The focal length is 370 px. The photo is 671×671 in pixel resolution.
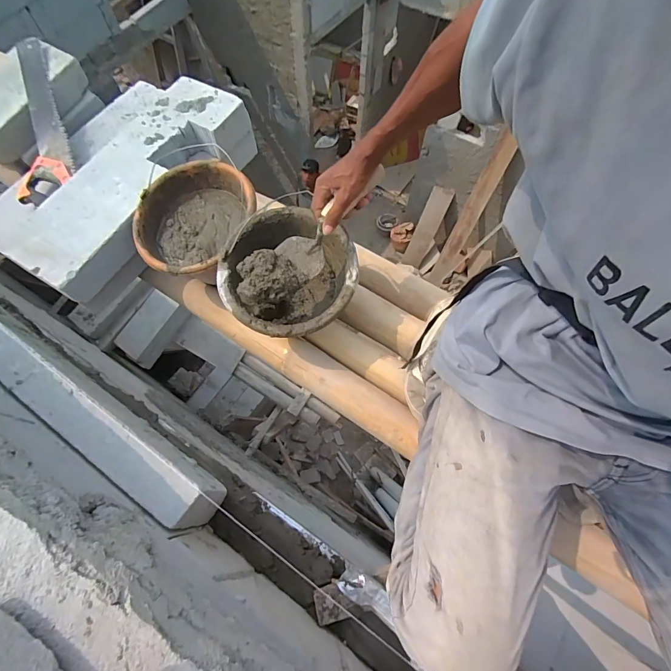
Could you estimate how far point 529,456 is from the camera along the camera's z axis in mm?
381

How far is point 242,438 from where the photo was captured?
2567 millimetres

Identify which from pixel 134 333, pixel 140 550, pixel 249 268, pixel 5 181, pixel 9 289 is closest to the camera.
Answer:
pixel 140 550

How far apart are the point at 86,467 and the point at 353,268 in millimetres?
546

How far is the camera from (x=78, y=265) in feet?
2.277

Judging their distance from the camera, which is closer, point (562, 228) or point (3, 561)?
point (562, 228)

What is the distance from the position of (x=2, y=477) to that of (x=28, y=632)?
16.2 cm

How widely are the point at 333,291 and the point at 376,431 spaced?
29.2 centimetres

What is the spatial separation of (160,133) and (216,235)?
0.980 feet

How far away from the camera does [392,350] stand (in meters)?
0.796

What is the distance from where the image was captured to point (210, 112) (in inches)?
33.75

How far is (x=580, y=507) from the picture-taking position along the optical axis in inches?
23.94

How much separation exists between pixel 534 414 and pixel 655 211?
24.4cm

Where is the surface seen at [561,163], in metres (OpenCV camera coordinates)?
(0.138, -0.106, 0.234)

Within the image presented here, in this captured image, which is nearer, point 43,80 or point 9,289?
point 43,80

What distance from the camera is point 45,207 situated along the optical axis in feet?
2.472

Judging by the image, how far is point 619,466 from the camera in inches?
14.70

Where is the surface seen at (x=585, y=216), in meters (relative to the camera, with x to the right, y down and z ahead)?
(0.155, -0.073, 0.237)

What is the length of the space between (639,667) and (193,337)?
231.1 centimetres

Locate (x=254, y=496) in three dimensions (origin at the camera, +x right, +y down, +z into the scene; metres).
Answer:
(-0.173, 0.343, 0.769)

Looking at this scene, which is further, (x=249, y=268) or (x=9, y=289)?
(x=9, y=289)

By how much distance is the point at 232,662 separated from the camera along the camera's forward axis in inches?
14.76

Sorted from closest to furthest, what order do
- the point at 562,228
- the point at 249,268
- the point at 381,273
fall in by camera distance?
the point at 562,228, the point at 249,268, the point at 381,273
